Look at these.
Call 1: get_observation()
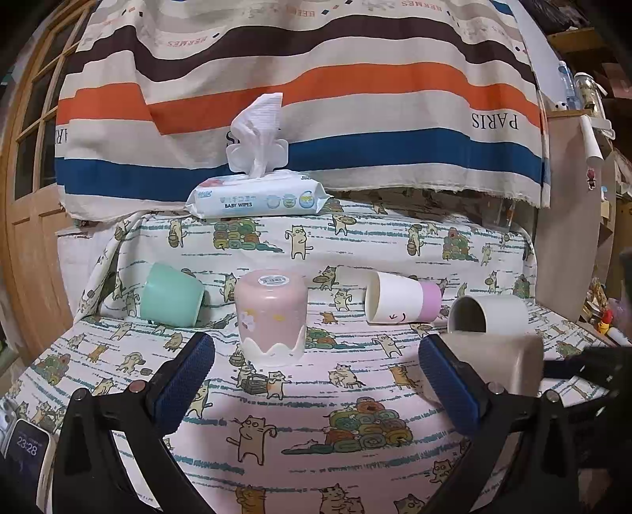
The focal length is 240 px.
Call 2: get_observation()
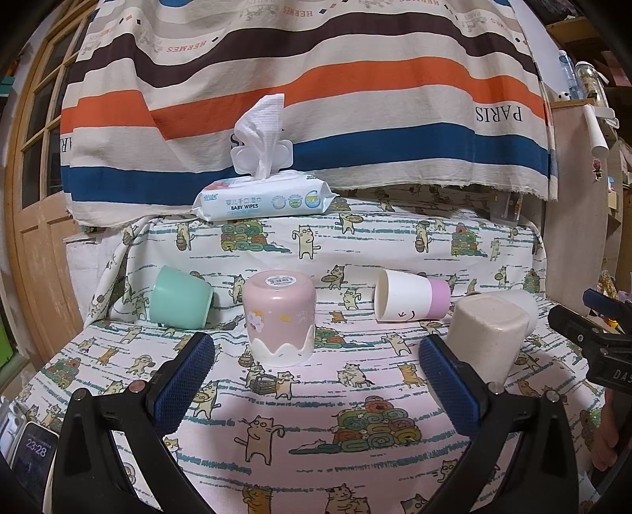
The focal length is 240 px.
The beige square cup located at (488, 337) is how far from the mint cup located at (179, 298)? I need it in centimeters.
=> 36.6
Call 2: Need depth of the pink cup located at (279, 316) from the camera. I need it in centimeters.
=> 24.1
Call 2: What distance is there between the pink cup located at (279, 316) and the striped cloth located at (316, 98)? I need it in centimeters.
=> 36.9
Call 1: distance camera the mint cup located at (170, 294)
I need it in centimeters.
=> 30.1
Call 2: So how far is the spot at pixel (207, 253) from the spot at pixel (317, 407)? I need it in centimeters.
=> 28.7
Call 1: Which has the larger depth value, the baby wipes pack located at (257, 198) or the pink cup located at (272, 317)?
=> baby wipes pack
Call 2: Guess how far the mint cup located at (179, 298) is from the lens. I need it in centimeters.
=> 31.1
